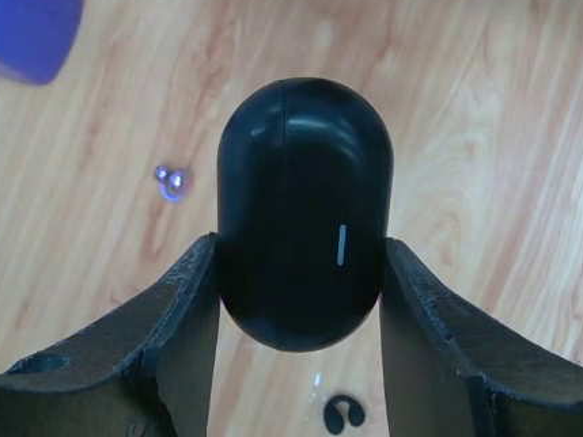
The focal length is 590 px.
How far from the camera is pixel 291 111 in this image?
12.1 centimetres

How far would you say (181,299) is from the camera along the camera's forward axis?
0.101 meters

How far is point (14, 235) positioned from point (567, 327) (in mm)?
407

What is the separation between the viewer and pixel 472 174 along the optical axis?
1.256ft

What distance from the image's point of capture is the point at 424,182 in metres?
0.391

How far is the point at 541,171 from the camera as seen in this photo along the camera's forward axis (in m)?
0.372

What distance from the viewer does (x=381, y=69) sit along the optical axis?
15.85 inches

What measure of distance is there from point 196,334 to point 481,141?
1.076 feet

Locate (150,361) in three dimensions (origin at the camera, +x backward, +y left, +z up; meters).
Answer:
(-0.077, 0.018, -0.018)

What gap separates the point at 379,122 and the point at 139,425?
85 mm

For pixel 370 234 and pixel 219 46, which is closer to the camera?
pixel 370 234

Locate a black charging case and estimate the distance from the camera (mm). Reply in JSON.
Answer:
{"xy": [303, 206], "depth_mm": 124}

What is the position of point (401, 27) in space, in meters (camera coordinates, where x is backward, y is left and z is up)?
(-0.401, -0.077, 0.133)

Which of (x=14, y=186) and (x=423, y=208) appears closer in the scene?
(x=423, y=208)

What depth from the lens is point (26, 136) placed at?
1.551 feet

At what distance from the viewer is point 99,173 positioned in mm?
454

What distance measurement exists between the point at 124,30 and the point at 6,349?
26.4 centimetres

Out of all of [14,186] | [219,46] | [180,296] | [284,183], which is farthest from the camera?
[14,186]
